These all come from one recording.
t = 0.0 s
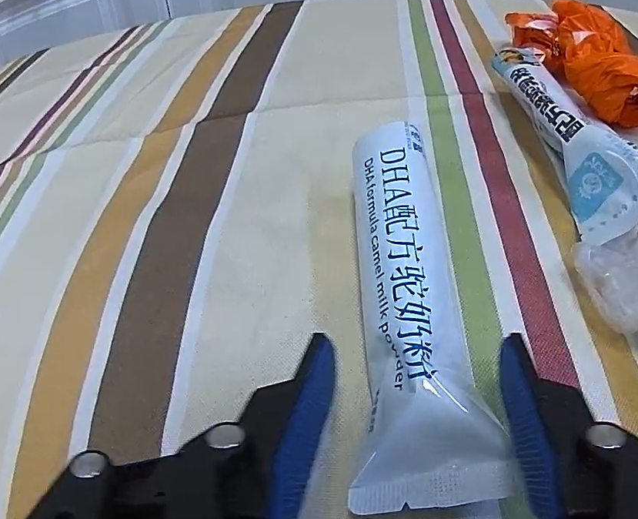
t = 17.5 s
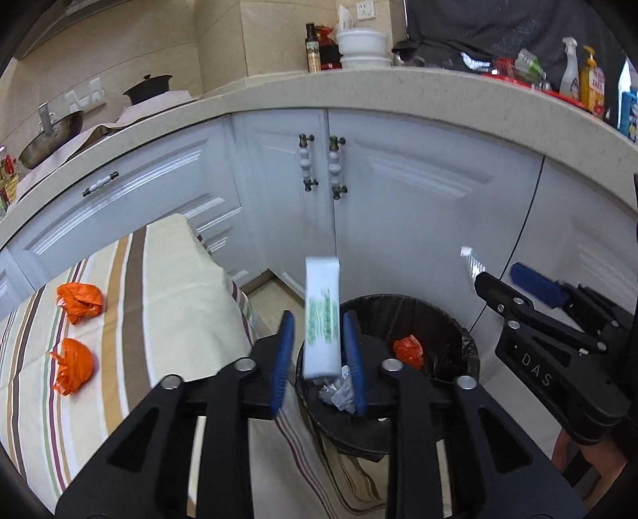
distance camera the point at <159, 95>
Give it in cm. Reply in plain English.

Roughly 57.7 cm from the viewpoint.

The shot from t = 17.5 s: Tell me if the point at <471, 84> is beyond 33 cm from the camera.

No.

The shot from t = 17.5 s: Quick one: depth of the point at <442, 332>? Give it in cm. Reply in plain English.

Maybe 36.6 cm.

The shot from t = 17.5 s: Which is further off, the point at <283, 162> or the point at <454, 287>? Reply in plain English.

The point at <283, 162> sits farther back.

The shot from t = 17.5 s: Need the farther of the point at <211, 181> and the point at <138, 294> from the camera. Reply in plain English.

The point at <211, 181> is further.

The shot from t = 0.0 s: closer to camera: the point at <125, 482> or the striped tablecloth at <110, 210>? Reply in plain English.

I'd say the point at <125, 482>.

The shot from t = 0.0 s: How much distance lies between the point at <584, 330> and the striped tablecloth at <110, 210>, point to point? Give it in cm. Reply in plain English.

It comes to 20.9 cm.

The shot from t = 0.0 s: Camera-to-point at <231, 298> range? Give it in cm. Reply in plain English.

16.9 cm or so.

